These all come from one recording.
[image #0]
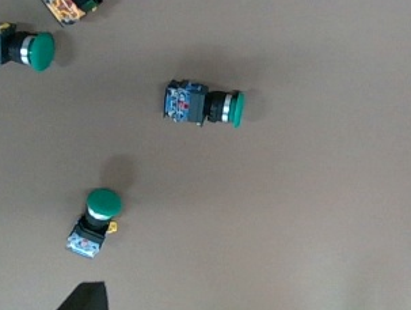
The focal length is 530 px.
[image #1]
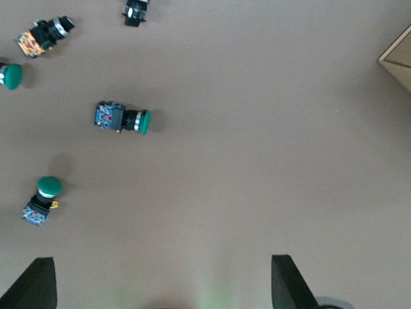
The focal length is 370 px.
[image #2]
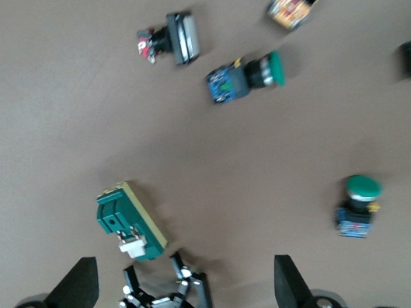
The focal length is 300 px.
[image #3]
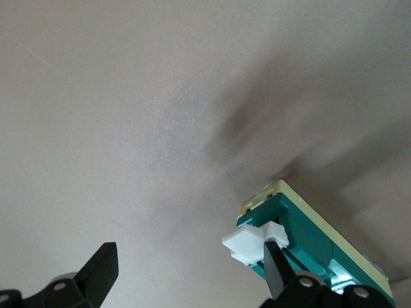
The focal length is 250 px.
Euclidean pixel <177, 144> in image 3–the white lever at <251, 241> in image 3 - 9.0 centimetres
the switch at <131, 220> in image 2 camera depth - 40.9 centimetres
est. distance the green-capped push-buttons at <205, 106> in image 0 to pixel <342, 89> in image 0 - 14.4 centimetres
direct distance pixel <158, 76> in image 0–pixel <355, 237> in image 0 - 29.8 centimetres
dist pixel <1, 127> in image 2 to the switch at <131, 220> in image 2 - 22.3 centimetres
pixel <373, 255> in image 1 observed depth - 69.1 centimetres
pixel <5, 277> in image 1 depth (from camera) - 66.3 centimetres
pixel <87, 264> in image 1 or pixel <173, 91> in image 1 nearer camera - pixel <173, 91> in image 1
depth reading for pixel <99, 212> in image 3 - 26.8 centimetres
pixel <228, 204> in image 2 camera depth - 42.1 centimetres
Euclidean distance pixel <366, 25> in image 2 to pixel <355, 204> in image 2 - 20.2 centimetres
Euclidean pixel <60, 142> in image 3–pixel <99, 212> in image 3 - 8.4 centimetres
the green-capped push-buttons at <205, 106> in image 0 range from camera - 54.0 centimetres
